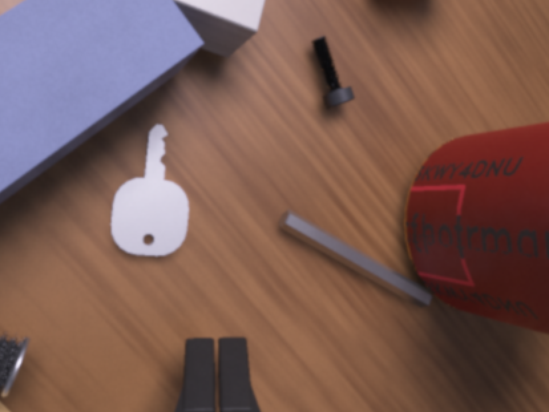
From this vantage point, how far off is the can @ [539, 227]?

15.1 cm

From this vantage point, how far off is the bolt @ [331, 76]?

18.7 cm

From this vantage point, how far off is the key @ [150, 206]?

16.4 cm

